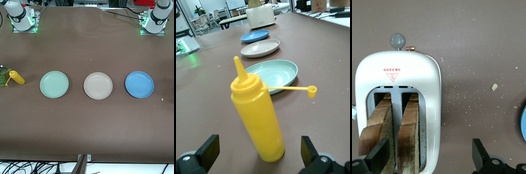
nearest to cam (the point at (253, 157)|the bottle at (257, 120)): the bottle at (257, 120)
the point at (258, 89) z-depth: 6.4 inches
distance camera to the point at (194, 137): 12.9 inches
more distant: the point at (231, 54) or the point at (216, 141): the point at (231, 54)
deeper object, the point at (265, 11) vs the point at (342, 85): the point at (265, 11)
estimated 3D distance, the point at (265, 11) to the bottle at (257, 120): 46.0 inches
